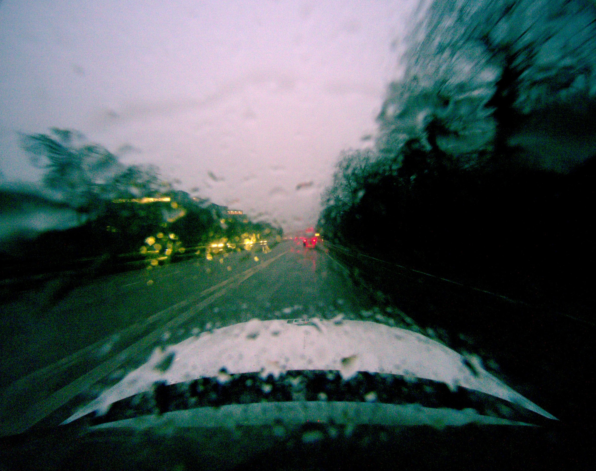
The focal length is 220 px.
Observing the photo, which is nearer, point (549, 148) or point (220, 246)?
point (549, 148)

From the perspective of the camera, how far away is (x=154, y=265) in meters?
15.3

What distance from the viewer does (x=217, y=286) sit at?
276 inches

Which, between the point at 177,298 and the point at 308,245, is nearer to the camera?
the point at 177,298

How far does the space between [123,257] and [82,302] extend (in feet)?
31.1

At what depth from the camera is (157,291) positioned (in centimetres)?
658

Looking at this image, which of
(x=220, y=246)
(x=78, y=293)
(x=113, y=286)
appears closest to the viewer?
(x=78, y=293)

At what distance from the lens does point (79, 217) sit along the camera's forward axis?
105ft

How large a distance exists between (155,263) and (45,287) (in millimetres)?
6562

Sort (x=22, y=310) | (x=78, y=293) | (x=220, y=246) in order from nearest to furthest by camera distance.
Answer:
(x=22, y=310)
(x=78, y=293)
(x=220, y=246)

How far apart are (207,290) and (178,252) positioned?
46.2 ft

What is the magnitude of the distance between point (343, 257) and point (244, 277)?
8237 millimetres

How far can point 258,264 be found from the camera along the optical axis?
1221cm

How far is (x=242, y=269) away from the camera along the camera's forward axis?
9.67m

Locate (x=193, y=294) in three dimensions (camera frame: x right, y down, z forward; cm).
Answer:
(-288, 158, 592)

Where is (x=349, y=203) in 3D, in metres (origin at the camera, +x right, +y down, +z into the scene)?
(9.63, -6.18, 45.60)

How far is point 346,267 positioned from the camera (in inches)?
418

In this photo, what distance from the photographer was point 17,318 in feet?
15.3

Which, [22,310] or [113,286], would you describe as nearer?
[22,310]

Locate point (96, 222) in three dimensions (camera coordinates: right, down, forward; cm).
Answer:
(-2824, -157, 3061)

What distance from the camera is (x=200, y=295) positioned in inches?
235

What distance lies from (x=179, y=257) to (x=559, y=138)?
67.0ft

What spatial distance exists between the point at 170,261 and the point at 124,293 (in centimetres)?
1109
